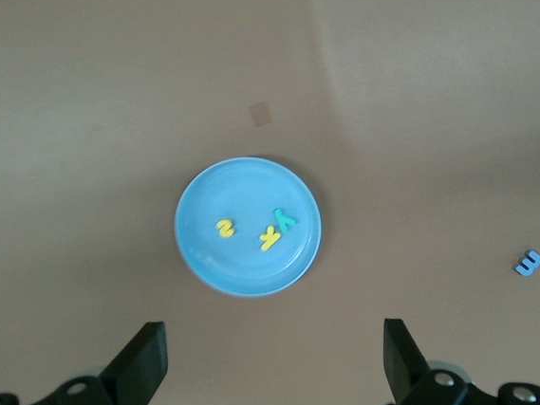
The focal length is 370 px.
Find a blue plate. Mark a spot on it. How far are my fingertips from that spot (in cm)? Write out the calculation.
Where the fingertips would meet: at (276, 327), depth: about 16.4 cm
Blue plate: at (251, 193), depth: about 50.9 cm
Ahead = object depth - fingertip depth = 50.9 - 16.4 = 34.5 cm
Right of the fingertips: about -5.6 cm
Down from the fingertips: about -5.6 cm
Distance = sqrt(ahead^2 + right^2 + down^2) = sqrt(34.5^2 + (-5.6)^2 + (-5.6)^2) = 35.4 cm
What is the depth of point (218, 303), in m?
0.548
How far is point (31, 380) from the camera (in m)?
0.573
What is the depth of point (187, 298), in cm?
54.6
